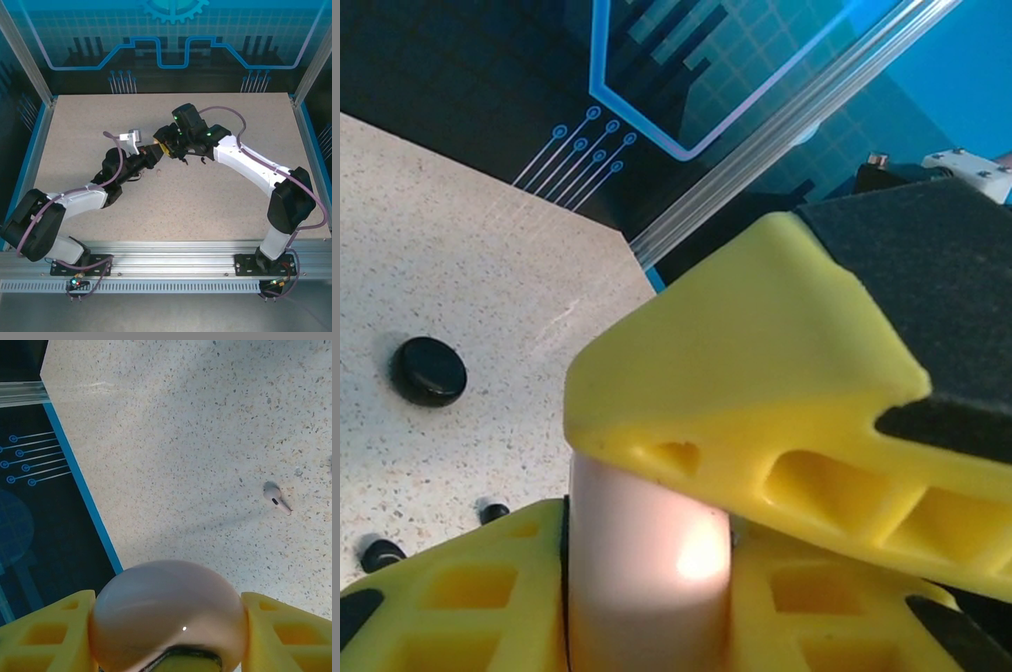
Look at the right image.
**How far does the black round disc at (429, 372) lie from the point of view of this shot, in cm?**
33.8 cm

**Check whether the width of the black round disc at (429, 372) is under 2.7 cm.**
no

